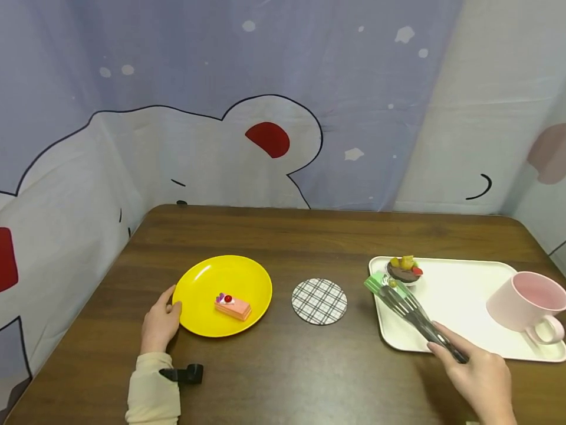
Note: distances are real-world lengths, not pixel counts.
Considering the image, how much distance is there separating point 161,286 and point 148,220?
0.261 metres

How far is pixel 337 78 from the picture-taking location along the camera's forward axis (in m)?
0.571

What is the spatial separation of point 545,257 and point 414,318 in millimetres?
443

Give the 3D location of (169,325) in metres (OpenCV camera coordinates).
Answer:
(-0.194, 0.211, 0.486)

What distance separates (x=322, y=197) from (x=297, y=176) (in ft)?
0.354

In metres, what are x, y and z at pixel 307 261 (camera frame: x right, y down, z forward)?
(0.058, 0.125, 0.673)

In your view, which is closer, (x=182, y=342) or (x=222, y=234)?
(x=182, y=342)

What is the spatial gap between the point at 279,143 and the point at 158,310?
455 millimetres

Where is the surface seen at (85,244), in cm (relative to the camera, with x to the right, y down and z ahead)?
(-42.1, 7.6, 60.6)

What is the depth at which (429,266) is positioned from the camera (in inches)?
25.25

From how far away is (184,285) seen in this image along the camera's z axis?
1.913 ft

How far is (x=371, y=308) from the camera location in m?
0.584

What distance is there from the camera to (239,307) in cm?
53.7

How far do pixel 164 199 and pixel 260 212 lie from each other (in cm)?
28.2

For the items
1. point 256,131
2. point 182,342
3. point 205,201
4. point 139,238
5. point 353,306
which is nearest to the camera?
point 182,342

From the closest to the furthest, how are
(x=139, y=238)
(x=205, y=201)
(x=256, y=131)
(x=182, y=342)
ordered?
1. (x=182, y=342)
2. (x=256, y=131)
3. (x=139, y=238)
4. (x=205, y=201)

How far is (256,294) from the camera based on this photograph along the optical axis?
0.573 m

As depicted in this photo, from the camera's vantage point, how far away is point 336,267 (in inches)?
25.75

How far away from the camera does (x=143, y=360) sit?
1.419 feet

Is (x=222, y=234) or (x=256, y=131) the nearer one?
(x=256, y=131)

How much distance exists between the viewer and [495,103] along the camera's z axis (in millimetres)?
607

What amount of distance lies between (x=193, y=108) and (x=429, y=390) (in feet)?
2.394

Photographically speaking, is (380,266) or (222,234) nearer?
(380,266)
